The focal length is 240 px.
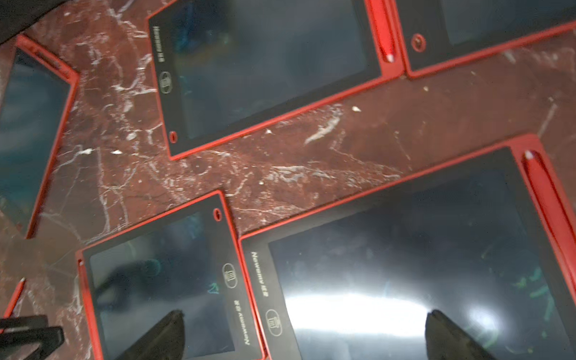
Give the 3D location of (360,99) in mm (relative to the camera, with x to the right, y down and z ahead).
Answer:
(56, -57, 183)

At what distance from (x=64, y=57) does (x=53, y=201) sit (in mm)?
170

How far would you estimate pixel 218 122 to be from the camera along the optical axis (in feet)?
0.75

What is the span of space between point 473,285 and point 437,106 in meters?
0.11

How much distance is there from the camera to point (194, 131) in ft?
0.78

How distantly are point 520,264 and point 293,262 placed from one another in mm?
151

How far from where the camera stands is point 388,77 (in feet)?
0.56

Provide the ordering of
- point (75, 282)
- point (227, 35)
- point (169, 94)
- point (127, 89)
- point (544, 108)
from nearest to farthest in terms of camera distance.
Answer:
point (544, 108) < point (227, 35) < point (169, 94) < point (127, 89) < point (75, 282)

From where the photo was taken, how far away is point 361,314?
0.17 m

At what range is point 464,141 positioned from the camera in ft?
0.51

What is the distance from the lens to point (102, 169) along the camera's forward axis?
294 millimetres

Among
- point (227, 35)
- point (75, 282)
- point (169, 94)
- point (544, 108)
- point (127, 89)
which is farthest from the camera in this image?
point (75, 282)

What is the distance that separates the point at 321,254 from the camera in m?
0.19

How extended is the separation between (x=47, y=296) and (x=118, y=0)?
13.94 inches

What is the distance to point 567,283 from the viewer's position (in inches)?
5.15

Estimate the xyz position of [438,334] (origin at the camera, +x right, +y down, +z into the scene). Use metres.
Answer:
(0.054, 0.051, 0.081)

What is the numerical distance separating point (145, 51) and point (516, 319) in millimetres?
383

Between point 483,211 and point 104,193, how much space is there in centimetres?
36.6

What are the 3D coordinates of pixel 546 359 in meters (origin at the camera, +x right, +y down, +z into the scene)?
(0.156, 0.101, 0.134)

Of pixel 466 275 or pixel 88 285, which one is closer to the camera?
pixel 466 275

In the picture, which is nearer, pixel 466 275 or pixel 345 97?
pixel 466 275

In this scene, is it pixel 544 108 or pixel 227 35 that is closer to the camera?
pixel 544 108

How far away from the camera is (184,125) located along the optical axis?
0.797 ft
